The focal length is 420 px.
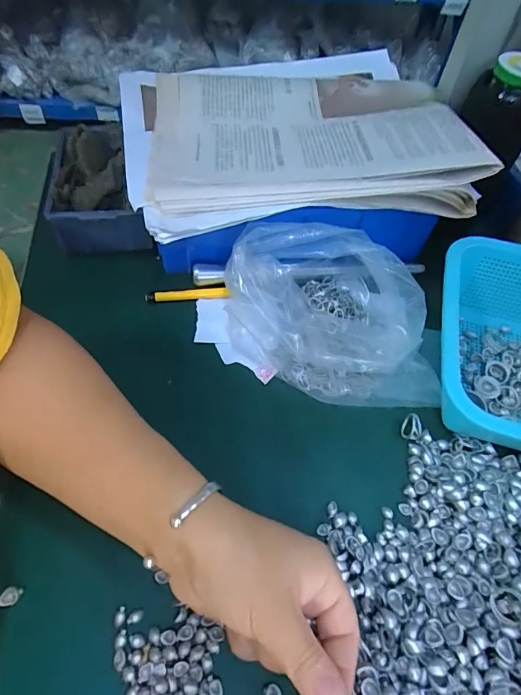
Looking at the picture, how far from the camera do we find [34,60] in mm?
2107

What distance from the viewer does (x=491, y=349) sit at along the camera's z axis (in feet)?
1.302

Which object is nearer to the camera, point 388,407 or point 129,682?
point 129,682

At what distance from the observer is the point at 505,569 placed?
0.281 metres

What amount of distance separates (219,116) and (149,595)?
0.404 m

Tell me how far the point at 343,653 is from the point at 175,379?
0.762 ft

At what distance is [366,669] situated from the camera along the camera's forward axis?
25.2 centimetres

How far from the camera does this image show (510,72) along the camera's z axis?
1.169ft

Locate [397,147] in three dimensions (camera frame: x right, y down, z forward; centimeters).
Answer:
(11.6, -16.9, 35.8)

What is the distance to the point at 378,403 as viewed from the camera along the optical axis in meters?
0.365

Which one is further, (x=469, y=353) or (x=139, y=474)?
(x=469, y=353)

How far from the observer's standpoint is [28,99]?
1.969m

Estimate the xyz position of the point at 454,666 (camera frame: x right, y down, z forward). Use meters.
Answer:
(0.117, 0.192, 0.254)

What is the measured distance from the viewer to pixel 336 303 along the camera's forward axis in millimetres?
381

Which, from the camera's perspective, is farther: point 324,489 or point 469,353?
point 469,353

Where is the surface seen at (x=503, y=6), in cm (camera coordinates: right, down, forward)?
(20.7, -29.1, 36.0)

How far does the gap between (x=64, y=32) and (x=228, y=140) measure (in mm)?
2217

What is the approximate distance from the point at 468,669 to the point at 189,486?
202 mm

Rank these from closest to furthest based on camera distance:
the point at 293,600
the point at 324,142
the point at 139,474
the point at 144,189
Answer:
the point at 293,600 → the point at 139,474 → the point at 144,189 → the point at 324,142

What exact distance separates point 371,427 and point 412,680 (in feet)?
0.545

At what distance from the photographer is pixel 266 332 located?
0.383 m

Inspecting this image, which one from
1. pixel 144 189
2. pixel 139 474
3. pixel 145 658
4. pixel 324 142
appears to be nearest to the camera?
pixel 139 474
